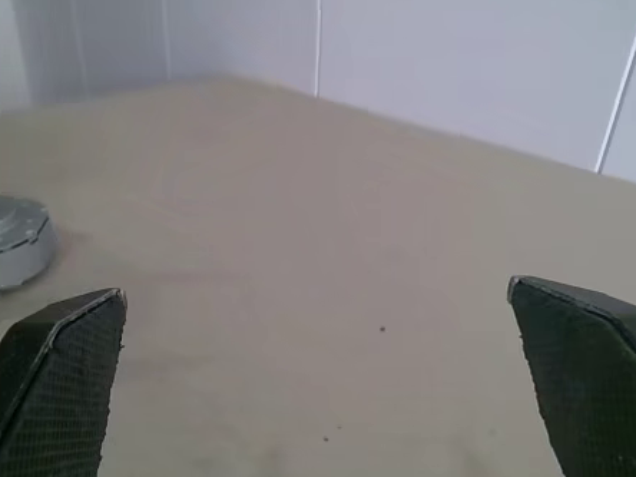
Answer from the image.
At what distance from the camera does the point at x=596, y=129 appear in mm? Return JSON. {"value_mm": 561}
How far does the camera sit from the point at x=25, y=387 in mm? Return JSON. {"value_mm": 63}
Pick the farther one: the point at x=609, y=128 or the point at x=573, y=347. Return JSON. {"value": "point at x=609, y=128"}
